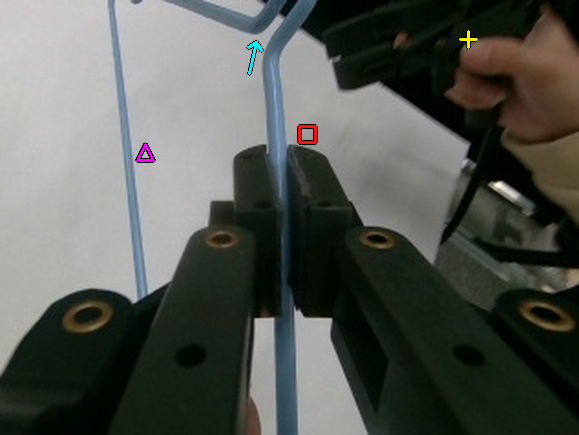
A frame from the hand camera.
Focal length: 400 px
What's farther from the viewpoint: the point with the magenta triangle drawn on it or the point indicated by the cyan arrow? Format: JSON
{"answer": "point indicated by the cyan arrow"}
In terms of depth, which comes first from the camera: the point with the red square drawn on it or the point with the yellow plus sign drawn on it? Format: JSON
{"answer": "point with the yellow plus sign drawn on it"}
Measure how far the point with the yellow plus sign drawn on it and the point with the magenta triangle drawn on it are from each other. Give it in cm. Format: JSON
{"answer_cm": 24}
